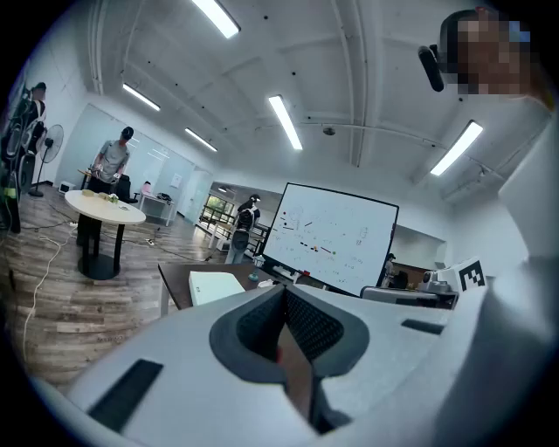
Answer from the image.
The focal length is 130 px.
Question: From the camera, how far is the spot at 401,192? No need to be exact.
Answer: 8 ft.

Question: Estimate how far the spot at 213,293 lies from the spot at 182,239 in the physical scene. No need to be exact.
Answer: 11 ft.

Question: From the viewpoint of this shot, is the spot at 175,287 under 1 ft away? Yes or no?
Answer: No.

Question: Of the spot at 213,293 and the spot at 301,235, which is a longer way from the camera?
Answer: The spot at 301,235.

